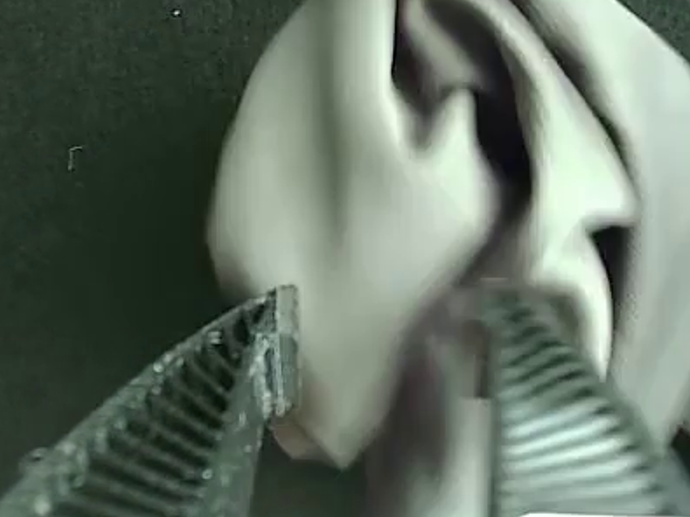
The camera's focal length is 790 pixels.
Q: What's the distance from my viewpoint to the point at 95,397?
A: About 309mm.
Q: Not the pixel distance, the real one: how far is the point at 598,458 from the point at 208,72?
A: About 227mm.
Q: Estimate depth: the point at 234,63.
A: About 283mm.
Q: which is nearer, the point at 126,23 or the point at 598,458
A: The point at 598,458.
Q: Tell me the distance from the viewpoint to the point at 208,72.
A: About 286mm.
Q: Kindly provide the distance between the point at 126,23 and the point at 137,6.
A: About 8mm.
